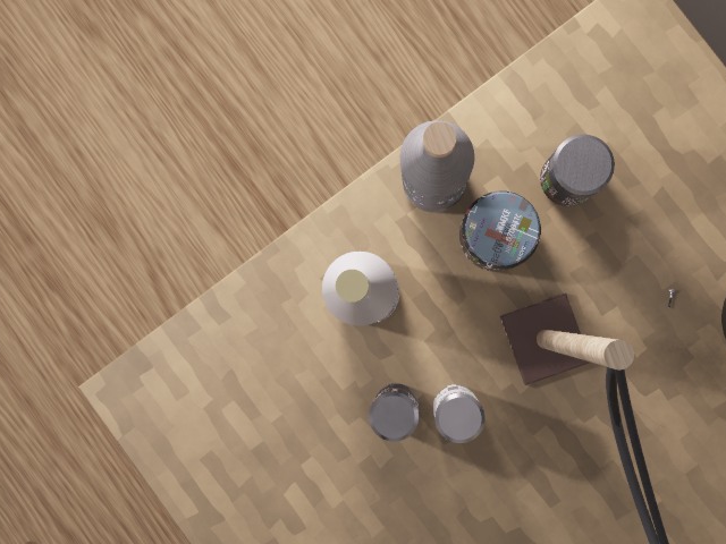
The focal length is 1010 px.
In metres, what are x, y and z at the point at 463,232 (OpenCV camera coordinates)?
(0.112, -0.044, 1.133)

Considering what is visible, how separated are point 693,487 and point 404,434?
370mm

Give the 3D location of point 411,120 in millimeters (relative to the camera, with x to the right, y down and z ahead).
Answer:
(97, -304, 2033)

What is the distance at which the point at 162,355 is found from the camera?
122.7cm

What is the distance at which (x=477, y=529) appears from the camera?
3.931ft

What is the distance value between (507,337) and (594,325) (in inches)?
4.11

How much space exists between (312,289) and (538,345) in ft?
0.90

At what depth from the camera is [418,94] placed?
2.03m

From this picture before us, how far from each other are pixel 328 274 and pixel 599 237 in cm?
36.7

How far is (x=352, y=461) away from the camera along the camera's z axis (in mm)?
1209

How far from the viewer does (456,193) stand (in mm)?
1071

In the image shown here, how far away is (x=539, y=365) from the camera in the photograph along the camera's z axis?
118.7 centimetres

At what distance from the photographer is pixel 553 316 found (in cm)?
118.8

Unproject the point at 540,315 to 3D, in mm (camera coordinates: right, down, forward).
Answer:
(208, 51, 1189)

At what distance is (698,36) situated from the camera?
1.21 meters

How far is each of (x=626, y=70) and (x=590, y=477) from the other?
0.48m

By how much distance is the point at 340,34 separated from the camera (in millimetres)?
2047

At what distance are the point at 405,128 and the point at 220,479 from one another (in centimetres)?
101.0
